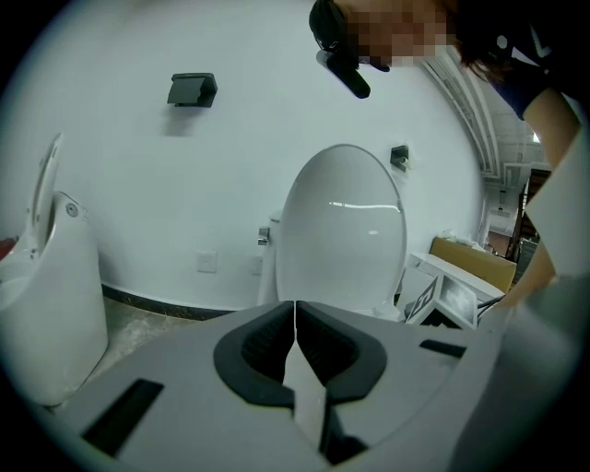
In this image, the depth of pixel column 305, row 146 is roughly 0.57 m.
In this image, the depth of pixel column 206, row 122 is roughly 0.44 m.
In this image, the depth of pixel column 419, row 245 is roughly 1.00 m.
In this image, the depth of pixel column 237, row 259 is roughly 0.60 m.
In this image, the depth of pixel column 241, row 239 is roughly 0.58 m.
In this image, the depth of pixel column 299, row 111 is roughly 0.53 m.
Looking through the camera, pixel column 253, row 206 is about 0.57 m away.
The Euclidean distance from pixel column 241, row 239 to pixel column 299, row 111 measures 0.65 m.
